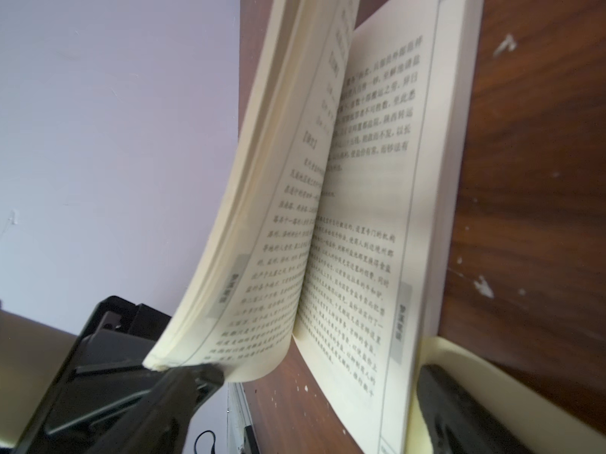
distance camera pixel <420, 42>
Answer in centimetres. About 9.9 centimetres from the camera.
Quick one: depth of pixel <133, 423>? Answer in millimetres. Estimated at 71 millimetres.
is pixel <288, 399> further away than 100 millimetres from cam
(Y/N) Y
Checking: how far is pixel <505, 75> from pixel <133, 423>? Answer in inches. 5.6 inches
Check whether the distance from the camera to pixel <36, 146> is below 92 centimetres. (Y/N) Y
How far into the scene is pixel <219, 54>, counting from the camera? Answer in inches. Its depth is about 18.7 inches.
